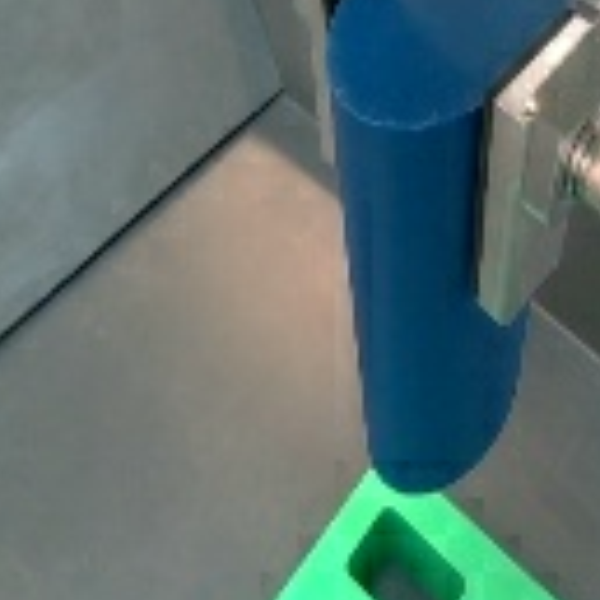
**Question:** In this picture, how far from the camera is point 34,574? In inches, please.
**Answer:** I'd say 16.9 in.

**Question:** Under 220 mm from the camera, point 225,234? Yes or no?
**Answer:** no

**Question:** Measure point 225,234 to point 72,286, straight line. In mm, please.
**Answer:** Looks like 109 mm.

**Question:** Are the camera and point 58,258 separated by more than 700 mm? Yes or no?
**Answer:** no

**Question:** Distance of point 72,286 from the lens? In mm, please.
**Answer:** Point 72,286 sits about 532 mm away.

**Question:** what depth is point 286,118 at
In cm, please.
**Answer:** 59.3 cm from the camera.

